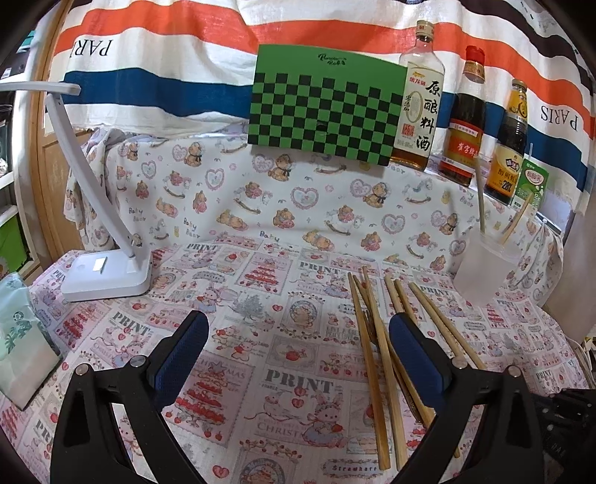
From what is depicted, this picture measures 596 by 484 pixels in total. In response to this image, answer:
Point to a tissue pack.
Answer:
[19,343]

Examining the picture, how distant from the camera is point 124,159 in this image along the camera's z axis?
28.6cm

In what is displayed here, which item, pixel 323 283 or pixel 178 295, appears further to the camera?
pixel 323 283

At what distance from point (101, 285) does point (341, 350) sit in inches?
10.42

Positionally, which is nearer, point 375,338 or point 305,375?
point 305,375

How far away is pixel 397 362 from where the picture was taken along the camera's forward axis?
0.580ft

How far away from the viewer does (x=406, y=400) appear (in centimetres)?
14.3

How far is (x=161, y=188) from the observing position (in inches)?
12.39

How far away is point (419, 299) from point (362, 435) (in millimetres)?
196

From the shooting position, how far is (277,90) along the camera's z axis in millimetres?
213

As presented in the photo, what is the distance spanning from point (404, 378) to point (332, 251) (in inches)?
8.46

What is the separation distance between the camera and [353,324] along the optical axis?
0.720ft

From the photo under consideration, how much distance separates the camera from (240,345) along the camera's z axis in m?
0.18

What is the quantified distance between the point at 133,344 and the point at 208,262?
14.5 centimetres

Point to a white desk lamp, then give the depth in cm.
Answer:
(104,276), 19.4 cm

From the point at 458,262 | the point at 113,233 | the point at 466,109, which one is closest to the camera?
the point at 113,233

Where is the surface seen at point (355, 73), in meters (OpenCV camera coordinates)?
(0.065, -0.193, 0.191)

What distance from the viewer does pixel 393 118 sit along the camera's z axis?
21.5 cm

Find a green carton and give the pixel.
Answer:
(531, 186)

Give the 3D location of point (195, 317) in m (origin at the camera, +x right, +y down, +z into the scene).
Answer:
(-0.046, 0.031, 0.094)

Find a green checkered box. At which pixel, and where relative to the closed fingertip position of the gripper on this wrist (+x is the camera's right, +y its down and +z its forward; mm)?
[324,112], offset (31, -187, 92)
